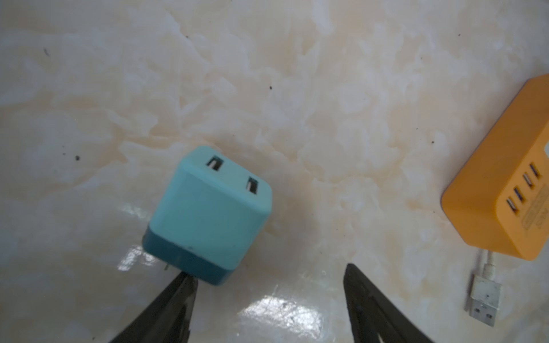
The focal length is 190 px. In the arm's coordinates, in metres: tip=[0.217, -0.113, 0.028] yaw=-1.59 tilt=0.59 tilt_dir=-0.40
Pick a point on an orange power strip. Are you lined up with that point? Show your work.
Orange power strip: pixel (496, 195)
Spot straight below the gripper: (264, 261)
Gap right in the image ≈ 0.129 m
Gap up in the image ≈ 0.036 m
Image right, in the arm's axes = (cos(yaw), sin(yaw)) = (cos(-1.59), sin(-1.59)) = (-0.019, -1.000)
Image up, in the arm's axes = (-sin(yaw), cos(yaw)) = (1.000, -0.019)
Move = gap right · image right + gap up · image up = 0.129 · (-0.019, -1.000) + 0.036 · (1.000, -0.019) = (0.034, -0.130) m
Target = tip + move = (0.217, -0.113) + (0.034, -0.130) = (0.251, -0.243) m
Length of the move = √(0.034² + (-0.130)²) = 0.134 m
Lined up (within 0.02 m)? 0.134 ≥ 0.02, so no
